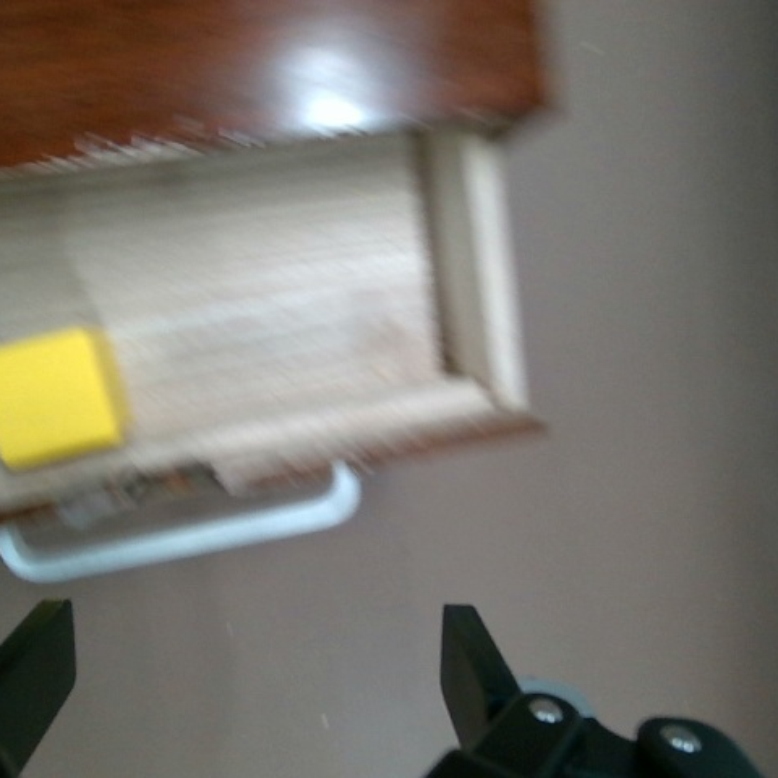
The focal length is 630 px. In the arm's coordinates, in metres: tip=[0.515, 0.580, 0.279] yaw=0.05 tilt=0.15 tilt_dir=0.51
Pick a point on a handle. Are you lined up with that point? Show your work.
Handle: pixel (192, 537)
Spot straight below the gripper: (240, 502)
Gap right in the image ≈ -0.024 m
Gap up in the image ≈ -0.014 m
Image right, in the arm's axes = (cos(yaw), sin(yaw)) = (cos(0.05), sin(0.05)) = (0.999, 0.050)
Image up, in the arm's axes = (-sin(yaw), cos(yaw)) = (-0.050, 0.999)
Move = gap right * image right + gap up * image up = -0.024 * (0.999, 0.050) + (-0.014) * (-0.050, 0.999) = (-0.023, -0.015) m
Target = tip + move = (0.515, 0.580) + (-0.023, -0.015) = (0.492, 0.565) m
Length of the move = sqrt((-0.023)^2 + (-0.015)^2) = 0.027 m
Lined up (within 0.02 m)? 0.027 >= 0.02, so no
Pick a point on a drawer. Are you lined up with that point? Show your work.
Drawer: pixel (237, 308)
Spot straight below the gripper: (240, 502)
Gap right in the image ≈ 0.002 m
Gap up in the image ≈ 0.094 m
Image right, in the arm's axes = (cos(yaw), sin(yaw)) = (cos(0.05), sin(0.05)) = (0.999, 0.050)
Image up, in the arm's axes = (-sin(yaw), cos(yaw)) = (-0.050, 0.999)
Move = gap right * image right + gap up * image up = 0.002 * (0.999, 0.050) + 0.094 * (-0.050, 0.999) = (-0.003, 0.094) m
Target = tip + move = (0.515, 0.580) + (-0.003, 0.094) = (0.512, 0.674) m
Length of the move = sqrt((-0.003)^2 + 0.094^2) = 0.094 m
Lined up (within 0.02 m)? 0.094 >= 0.02, so no
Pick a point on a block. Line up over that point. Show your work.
Block: pixel (47, 397)
Spot straight below the gripper: (240, 502)
Gap right in the image ≈ -0.082 m
Gap up in the image ≈ 0.053 m
Image right, in the arm's axes = (cos(yaw), sin(yaw)) = (cos(0.05), sin(0.05)) = (0.999, 0.050)
Image up, in the arm's axes = (-sin(yaw), cos(yaw)) = (-0.050, 0.999)
Move = gap right * image right + gap up * image up = -0.082 * (0.999, 0.050) + 0.053 * (-0.050, 0.999) = (-0.085, 0.049) m
Target = tip + move = (0.515, 0.580) + (-0.085, 0.049) = (0.430, 0.629) m
Length of the move = sqrt((-0.085)^2 + 0.049^2) = 0.098 m
Lined up to begin with (within 0.02 m)? 0.098 >= 0.02, so no
